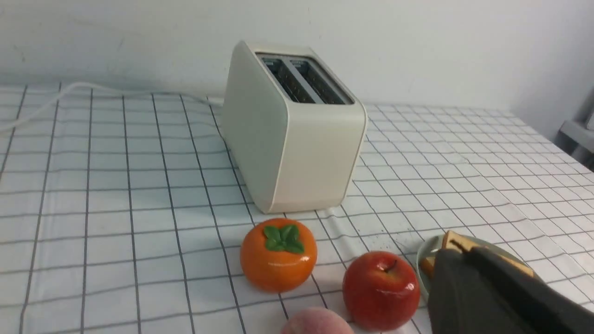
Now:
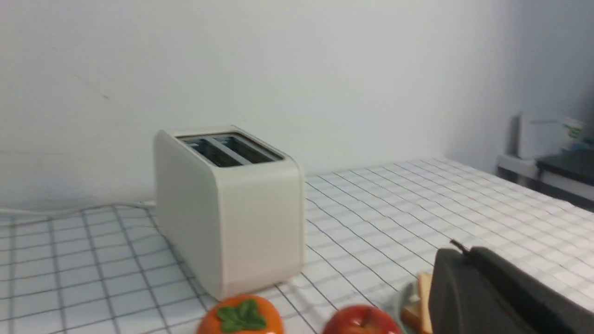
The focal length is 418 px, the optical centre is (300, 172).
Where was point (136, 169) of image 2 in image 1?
[206, 65]
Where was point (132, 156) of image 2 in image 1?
[204, 52]
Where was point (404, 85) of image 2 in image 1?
[492, 28]
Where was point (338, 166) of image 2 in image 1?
[397, 100]
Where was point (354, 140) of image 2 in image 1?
[421, 77]
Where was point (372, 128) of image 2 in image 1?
[443, 68]
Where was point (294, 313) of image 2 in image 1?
[326, 238]
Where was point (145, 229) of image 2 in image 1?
[208, 127]
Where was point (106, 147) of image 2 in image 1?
[182, 39]
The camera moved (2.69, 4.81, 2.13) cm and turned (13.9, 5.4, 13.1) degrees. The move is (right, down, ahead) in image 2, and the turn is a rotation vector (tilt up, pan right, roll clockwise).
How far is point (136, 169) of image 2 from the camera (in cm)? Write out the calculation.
Same point in image 1: (206, 65)
Lens distortion: small
Without the rotation = (206, 65) rotated by (-13.9, -5.4, -13.1) degrees = (156, 195)
Shift in y = 195 − 169 = 26 px
Pixels from centre = 195 − 172 = 23 px
Depth = (focal length × move down − pixels from centre × move ahead) / shift = (418 × 4.81 − 23 × 2.13) / 26 = (2010.58 − 48.99) / 26 = 1961.59 / 26 = 75.4 cm
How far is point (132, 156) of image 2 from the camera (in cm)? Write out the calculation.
Same point in image 1: (204, 52)
Lens distortion: small
Without the rotation = (204, 52) rotated by (-13.9, -5.4, -13.1) degrees = (152, 183)
Shift in y = 183 − 156 = 27 px
Pixels from centre = 183 − 172 = 11 px
Depth = (focal length × move down − pixels from centre × move ahead) / shift = (418 × 4.81 − 11 × 2.13) / 27 = (2010.58 − 23.43) / 27 = 1987.15 / 27 = 73.6 cm
